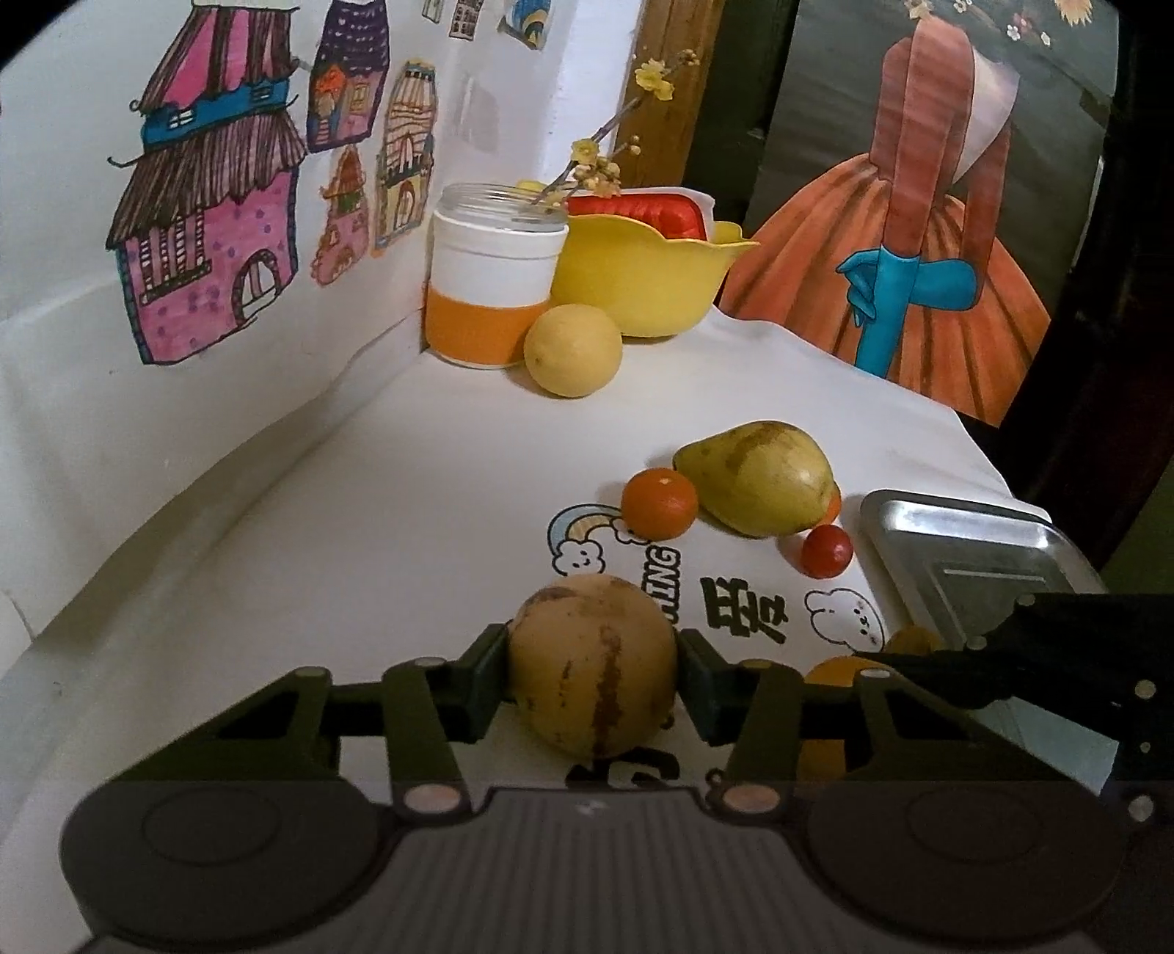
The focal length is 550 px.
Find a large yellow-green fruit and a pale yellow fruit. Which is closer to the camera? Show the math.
Large yellow-green fruit: pixel (593, 643), depth: about 12.7 cm
Pale yellow fruit: pixel (572, 349), depth: about 29.5 cm
Depths: 12.7 < 29.5
Closer to the camera: large yellow-green fruit
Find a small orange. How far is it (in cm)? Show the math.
Position in the image: (658, 505)
Edges: (621, 504), (698, 504)
Span in the image = 698 - 621 = 77 px
Real span: about 3.3 cm
Distance = focal length * real span / span in the image = 550 * 3.3 / 77 = 23.6 cm
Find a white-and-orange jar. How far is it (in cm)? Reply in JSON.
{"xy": [495, 240], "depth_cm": 27.4}
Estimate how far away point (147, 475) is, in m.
0.12
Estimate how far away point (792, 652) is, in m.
0.20
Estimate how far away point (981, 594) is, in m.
0.24
